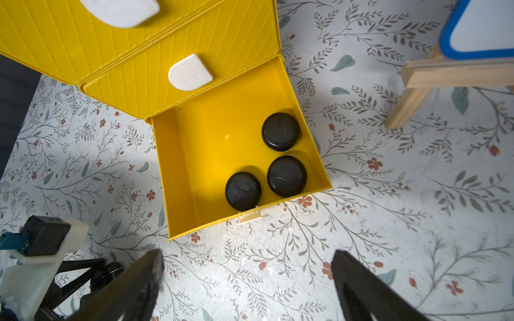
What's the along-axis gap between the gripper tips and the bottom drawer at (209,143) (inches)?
7.9 inches more.
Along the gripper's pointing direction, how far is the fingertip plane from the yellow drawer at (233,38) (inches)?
5.0 inches from the fingertips.
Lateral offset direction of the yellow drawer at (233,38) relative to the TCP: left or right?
Left, I think.
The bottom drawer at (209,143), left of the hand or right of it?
It's left for the bottom drawer at (209,143).
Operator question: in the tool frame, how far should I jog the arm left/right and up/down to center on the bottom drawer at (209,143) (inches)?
The gripper should go 2.5 inches left and 0.8 inches down.
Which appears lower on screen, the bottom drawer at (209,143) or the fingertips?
The fingertips are lower in the image.
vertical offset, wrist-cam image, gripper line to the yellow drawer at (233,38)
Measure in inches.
A correction of 4.1 inches up.
